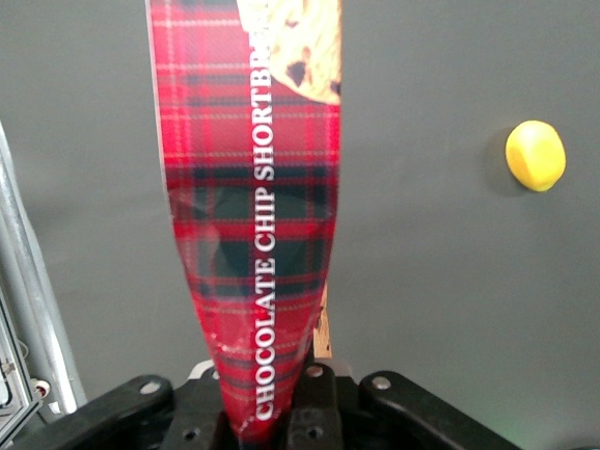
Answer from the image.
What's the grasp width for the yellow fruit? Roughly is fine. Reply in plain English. The span of the yellow fruit from edge to edge is 8 cm.
